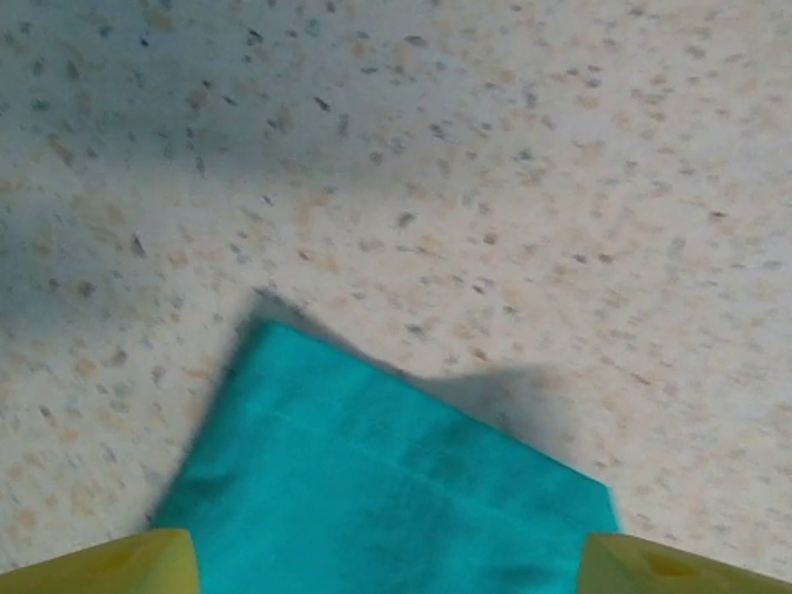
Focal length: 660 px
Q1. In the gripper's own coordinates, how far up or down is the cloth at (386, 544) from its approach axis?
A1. 0.039 m down.

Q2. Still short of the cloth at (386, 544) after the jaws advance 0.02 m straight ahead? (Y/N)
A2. Y.

